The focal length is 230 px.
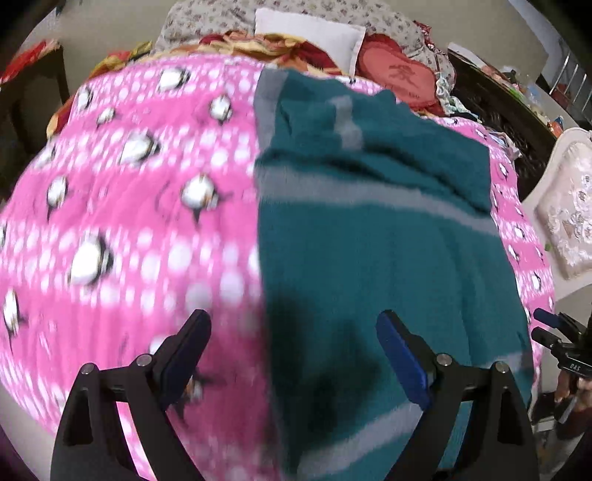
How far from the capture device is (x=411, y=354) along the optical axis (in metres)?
0.072

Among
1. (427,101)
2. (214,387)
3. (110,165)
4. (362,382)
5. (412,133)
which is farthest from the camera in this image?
(427,101)

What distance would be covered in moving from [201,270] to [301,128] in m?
0.172

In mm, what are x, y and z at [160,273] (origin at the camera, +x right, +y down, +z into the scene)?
(-93, 18, 139)

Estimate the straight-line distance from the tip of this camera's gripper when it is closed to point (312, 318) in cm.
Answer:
2.2

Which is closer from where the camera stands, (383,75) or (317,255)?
(317,255)

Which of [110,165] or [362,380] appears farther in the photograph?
[110,165]

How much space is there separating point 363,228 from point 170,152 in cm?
20.5

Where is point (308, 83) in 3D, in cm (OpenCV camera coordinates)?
(2.0, -22.8, 25.4)

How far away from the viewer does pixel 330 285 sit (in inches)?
6.31

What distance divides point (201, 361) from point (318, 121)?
0.824 feet

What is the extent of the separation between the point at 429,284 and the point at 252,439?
19.6 cm

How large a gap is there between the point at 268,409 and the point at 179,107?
324 mm

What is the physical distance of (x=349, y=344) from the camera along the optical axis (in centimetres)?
14.4

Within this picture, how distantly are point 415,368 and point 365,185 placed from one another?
0.194 m

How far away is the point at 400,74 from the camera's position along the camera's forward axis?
0.599 m

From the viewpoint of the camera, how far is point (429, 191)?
0.253m

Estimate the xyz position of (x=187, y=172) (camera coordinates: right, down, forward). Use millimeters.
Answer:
(-99, -71, 188)

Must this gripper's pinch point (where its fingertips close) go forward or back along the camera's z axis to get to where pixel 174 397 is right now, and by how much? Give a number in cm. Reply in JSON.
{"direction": "back", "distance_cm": 6.9}

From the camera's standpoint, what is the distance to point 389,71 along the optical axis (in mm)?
603

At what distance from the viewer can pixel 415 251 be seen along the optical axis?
0.204m

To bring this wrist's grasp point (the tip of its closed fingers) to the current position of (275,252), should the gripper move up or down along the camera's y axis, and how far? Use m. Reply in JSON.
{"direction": "up", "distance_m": 0.032}

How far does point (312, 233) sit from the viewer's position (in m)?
0.174

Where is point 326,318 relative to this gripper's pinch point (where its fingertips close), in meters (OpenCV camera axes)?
(0.022, 0.012, 0.017)

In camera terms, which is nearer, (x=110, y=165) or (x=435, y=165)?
(x=110, y=165)

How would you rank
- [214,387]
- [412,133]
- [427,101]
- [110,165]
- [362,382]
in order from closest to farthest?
[214,387] < [362,382] < [110,165] < [412,133] < [427,101]

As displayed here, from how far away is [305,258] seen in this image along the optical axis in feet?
0.532
